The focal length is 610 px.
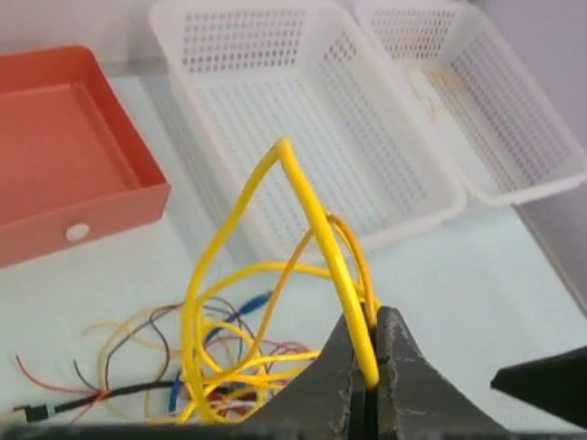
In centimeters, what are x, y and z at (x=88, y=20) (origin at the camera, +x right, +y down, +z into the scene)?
(-21.9, -21.6, 70.1)

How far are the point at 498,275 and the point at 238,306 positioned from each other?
0.356m

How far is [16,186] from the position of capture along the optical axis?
24.67 inches

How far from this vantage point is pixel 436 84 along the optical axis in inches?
37.45

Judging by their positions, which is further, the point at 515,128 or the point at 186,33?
the point at 515,128

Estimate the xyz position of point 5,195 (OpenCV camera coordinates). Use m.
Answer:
(-0.272, -0.023, 0.618)

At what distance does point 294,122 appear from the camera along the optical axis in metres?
0.792

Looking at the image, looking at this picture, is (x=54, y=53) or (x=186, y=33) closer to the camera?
(x=54, y=53)

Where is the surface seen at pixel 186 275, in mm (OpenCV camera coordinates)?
(-107, 57, 634)

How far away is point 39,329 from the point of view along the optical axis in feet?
1.841

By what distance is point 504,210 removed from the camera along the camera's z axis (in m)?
0.845

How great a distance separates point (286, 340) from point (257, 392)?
2.76 inches

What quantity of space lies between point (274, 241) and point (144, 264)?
0.147 meters

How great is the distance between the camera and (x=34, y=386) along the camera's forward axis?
535 millimetres

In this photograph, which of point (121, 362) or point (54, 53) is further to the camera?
point (54, 53)

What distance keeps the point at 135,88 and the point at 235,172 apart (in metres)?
0.226

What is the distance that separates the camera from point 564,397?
1.097 feet

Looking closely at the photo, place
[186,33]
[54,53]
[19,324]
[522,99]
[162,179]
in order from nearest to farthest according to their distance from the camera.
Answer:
1. [19,324]
2. [162,179]
3. [54,53]
4. [186,33]
5. [522,99]

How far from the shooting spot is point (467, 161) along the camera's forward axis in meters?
0.877

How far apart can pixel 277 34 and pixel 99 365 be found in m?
0.461

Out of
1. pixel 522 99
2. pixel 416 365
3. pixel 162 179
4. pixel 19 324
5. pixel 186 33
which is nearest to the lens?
pixel 416 365

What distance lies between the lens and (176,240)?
653 mm

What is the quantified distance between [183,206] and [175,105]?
142mm
